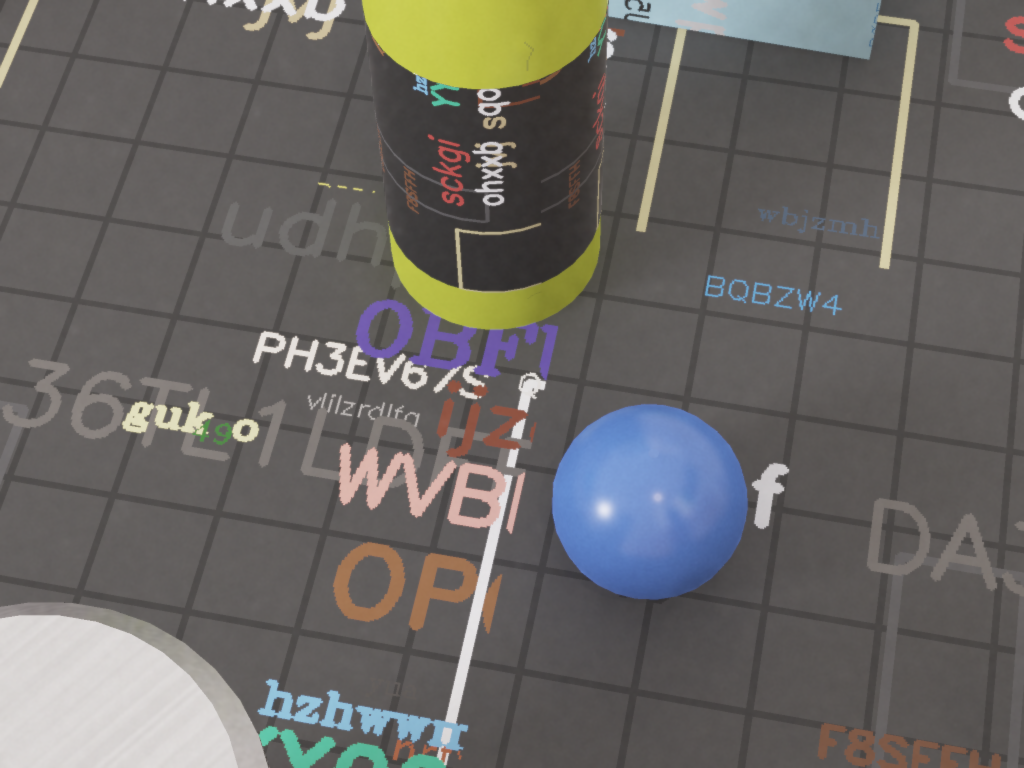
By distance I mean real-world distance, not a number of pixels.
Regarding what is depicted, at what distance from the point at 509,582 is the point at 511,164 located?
0.088 m

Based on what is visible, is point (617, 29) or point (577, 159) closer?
point (577, 159)

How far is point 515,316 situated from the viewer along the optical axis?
0.449 metres

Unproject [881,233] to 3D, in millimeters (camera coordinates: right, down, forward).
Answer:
(87, -35, 465)

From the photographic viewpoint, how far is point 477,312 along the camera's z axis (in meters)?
0.448

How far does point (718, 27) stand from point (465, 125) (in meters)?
0.126

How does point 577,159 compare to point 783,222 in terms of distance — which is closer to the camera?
point 577,159

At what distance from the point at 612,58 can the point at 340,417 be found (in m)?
0.121

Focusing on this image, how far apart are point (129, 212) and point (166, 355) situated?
1.67 inches

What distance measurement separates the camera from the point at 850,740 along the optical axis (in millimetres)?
400

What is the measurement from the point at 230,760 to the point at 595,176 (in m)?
0.185

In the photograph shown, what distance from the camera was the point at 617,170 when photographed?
0.477 m

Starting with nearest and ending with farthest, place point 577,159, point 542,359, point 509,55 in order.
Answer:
point 509,55
point 577,159
point 542,359

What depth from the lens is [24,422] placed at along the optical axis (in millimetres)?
442

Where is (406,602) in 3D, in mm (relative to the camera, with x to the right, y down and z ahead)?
(-22, 46, 417)

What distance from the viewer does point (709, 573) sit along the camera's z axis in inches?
15.68

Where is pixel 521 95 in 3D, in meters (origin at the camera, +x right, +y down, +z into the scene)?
(0.002, -0.056, 0.385)

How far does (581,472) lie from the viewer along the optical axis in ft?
1.293

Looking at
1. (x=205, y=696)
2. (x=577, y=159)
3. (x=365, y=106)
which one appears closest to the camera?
(x=205, y=696)

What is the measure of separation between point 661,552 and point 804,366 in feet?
0.255

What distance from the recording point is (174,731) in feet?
0.938

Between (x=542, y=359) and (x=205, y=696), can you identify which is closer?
(x=205, y=696)

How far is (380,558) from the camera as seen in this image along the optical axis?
423mm
